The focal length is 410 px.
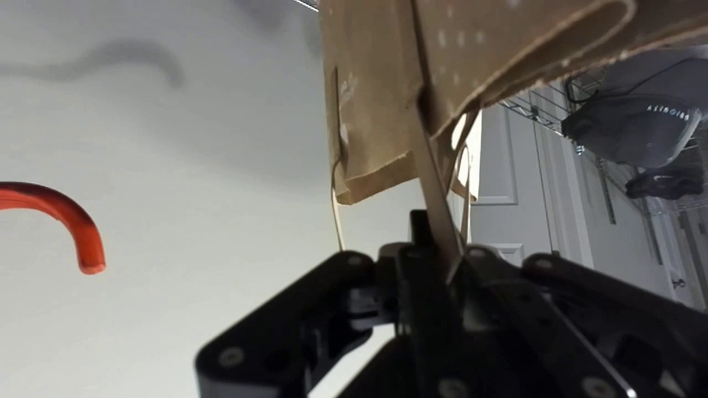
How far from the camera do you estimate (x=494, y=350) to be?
0.090 meters

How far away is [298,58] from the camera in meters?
0.810

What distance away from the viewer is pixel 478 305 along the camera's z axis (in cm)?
11.8

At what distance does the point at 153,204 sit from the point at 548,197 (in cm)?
164.0

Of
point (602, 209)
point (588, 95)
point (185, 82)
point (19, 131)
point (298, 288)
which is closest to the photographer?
point (298, 288)

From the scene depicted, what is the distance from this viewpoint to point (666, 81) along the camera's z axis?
2.257ft

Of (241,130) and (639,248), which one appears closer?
(241,130)

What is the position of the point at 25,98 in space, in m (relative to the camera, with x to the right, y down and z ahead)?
(-0.404, -0.125, 0.496)

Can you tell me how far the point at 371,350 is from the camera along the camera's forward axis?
0.745 meters

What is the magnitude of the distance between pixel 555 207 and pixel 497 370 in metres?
1.851

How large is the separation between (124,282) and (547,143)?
71.20 inches

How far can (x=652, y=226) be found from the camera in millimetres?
2444

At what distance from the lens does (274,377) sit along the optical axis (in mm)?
87

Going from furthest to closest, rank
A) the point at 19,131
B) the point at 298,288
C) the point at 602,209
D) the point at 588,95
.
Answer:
the point at 602,209
the point at 588,95
the point at 19,131
the point at 298,288

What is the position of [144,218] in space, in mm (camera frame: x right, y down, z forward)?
(-290, 25, 556)

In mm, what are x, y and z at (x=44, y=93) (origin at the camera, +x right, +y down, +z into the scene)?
(-391, -135, 510)

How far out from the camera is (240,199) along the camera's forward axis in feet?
2.166

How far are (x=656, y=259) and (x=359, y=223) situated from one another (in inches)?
91.31

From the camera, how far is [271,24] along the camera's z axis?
2.558 ft

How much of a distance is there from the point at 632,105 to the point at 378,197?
49.7 centimetres

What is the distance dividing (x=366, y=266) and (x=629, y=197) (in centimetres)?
252.5

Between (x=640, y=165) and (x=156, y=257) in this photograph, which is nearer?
(x=156, y=257)
